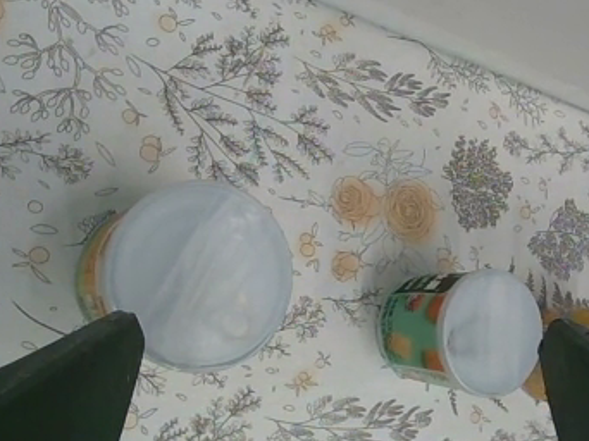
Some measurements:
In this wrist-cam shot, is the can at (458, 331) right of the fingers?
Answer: yes
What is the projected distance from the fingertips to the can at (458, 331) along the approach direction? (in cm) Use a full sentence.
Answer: The remaining forward travel before the fingers are even with the can at (458, 331) is 10.7 centimetres.
